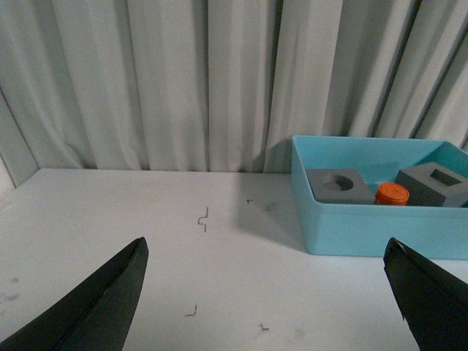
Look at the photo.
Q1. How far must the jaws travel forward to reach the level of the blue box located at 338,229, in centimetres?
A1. Roughly 24.1 centimetres.

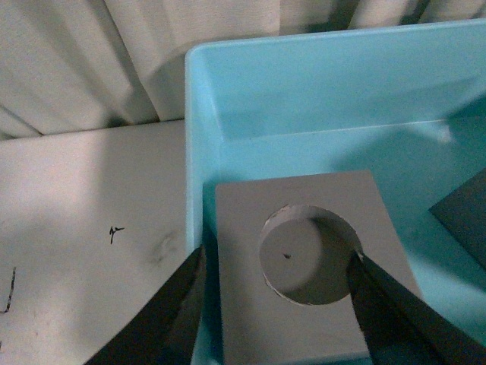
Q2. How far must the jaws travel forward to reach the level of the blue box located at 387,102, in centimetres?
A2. Roughly 18.8 centimetres.

